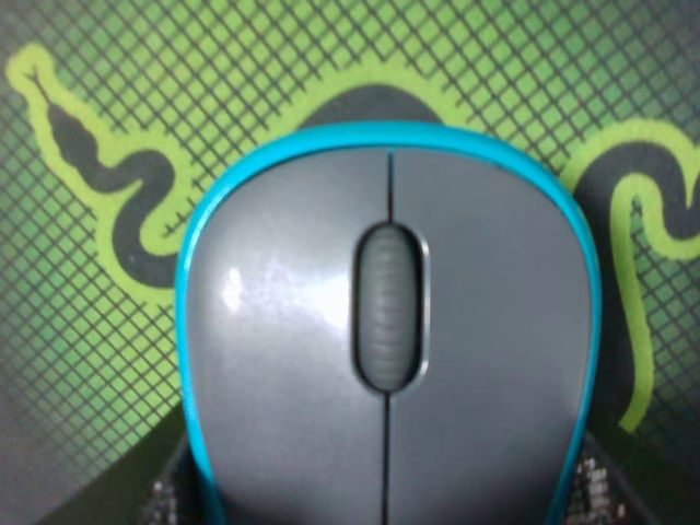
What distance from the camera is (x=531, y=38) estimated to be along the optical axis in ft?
0.448

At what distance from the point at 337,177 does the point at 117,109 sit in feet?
0.226

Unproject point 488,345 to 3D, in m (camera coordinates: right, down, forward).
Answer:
(0.024, 0.013, 0.110)

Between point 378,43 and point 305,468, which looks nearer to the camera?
point 305,468

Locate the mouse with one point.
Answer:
[382, 329]

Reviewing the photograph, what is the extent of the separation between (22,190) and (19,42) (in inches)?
1.35

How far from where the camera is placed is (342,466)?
111 mm

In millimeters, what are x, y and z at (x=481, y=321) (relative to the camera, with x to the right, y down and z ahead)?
(22, 9, 110)

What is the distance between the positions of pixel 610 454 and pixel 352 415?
0.149 feet

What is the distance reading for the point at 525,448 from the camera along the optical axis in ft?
0.366

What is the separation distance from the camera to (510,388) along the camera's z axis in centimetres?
11.1

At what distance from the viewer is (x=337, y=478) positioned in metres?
0.111

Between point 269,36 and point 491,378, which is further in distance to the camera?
point 269,36

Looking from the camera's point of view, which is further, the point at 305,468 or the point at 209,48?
the point at 209,48

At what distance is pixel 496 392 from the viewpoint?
0.111m

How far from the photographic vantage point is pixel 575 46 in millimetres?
136

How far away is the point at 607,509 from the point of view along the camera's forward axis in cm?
10.5

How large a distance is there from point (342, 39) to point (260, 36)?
0.059 feet
